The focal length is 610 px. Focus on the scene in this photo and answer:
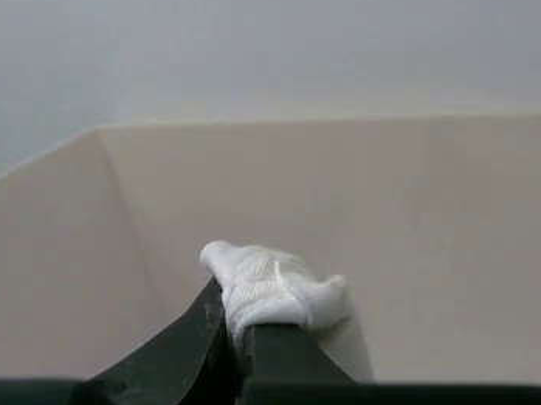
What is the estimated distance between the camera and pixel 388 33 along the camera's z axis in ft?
2.00

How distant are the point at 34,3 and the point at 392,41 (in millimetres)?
544

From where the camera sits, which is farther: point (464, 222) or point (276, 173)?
point (276, 173)

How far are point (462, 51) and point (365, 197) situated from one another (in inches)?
7.29

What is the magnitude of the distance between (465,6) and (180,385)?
1.827 ft

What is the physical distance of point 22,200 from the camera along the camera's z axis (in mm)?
843

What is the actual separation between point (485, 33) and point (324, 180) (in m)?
0.23

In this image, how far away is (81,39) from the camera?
0.85m

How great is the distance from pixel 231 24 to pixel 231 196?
213 mm

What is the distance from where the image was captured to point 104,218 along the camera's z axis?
3.120 ft

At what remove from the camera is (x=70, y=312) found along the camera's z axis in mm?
919

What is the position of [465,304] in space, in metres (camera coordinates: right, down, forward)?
(0.215, 0.112, 0.669)

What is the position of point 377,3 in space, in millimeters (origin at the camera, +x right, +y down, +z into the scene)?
(106, -197, 602)

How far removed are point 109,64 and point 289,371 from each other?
32.39 inches

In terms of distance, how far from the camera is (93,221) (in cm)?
93.6

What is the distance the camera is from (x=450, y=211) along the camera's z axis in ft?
2.05

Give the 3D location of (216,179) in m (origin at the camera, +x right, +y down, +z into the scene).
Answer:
(-0.069, -0.030, 0.782)

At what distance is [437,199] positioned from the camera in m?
0.62

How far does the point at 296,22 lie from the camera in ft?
2.16
